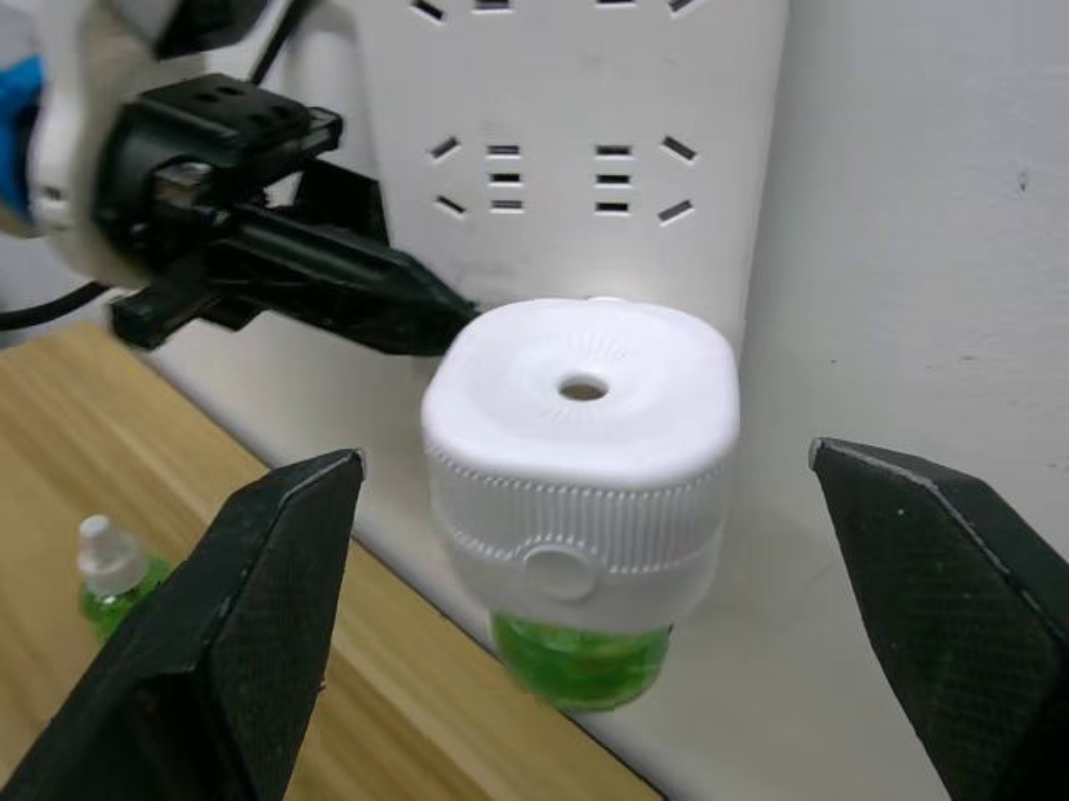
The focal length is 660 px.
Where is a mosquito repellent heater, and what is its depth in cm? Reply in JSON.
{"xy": [580, 459], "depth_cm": 10.2}
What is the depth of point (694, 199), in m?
0.142
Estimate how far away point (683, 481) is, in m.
0.101
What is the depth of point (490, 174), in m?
0.152
